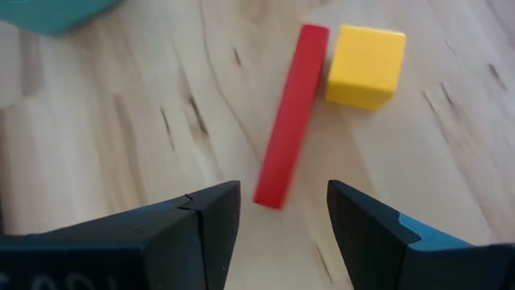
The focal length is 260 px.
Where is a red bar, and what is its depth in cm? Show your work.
Location: (290, 126)
Edges: (267, 205), (318, 25)
Span in pixels = sqrt((318 - 267)**2 + (205 - 25)**2) = 187 px
True span ~ 8.9 cm
Distance from the camera = focal length * true span / span in pixels = 260 * 8.9 / 187 = 12.4 cm
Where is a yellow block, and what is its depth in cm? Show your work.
Location: (368, 51)
Edges: (357, 106), (373, 29)
Span in pixels = sqrt((373 - 357)**2 + (106 - 29)**2) = 79 px
True span ~ 3.7 cm
Distance from the camera = focal length * true span / span in pixels = 260 * 3.7 / 79 = 12.2 cm
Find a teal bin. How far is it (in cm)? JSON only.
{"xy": [43, 16], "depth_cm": 15.9}
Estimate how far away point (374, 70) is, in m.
0.12
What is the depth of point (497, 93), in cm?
13.4
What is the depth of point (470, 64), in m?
0.14
